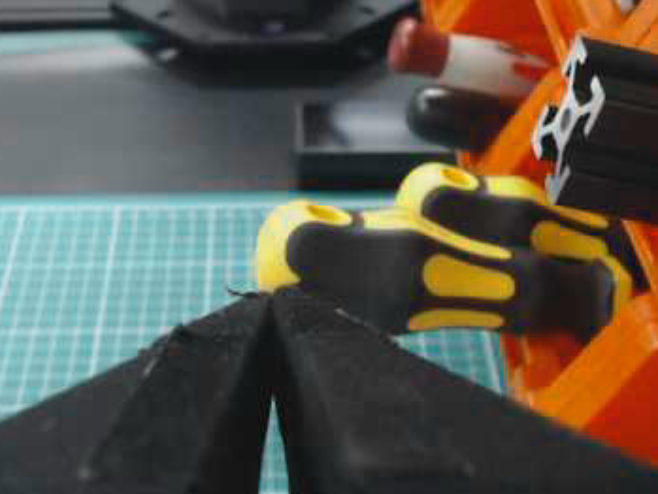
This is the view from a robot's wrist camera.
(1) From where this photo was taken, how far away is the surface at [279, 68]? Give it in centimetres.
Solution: 70.7 cm
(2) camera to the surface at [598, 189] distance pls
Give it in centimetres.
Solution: 18.4 cm
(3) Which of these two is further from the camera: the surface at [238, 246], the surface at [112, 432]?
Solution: the surface at [238, 246]
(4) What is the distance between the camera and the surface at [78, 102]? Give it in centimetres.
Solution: 67.3 cm
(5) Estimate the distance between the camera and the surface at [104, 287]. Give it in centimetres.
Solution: 55.2 cm
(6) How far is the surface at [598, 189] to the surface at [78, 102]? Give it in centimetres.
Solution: 52.6 cm
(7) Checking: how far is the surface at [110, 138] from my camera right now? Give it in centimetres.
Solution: 64.7 cm
